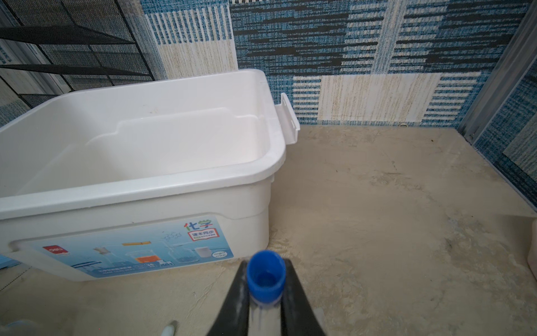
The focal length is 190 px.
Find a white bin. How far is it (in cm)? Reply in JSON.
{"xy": [145, 186], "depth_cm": 13.3}
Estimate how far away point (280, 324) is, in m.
0.089
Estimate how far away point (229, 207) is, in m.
0.173
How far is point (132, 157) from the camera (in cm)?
36.1
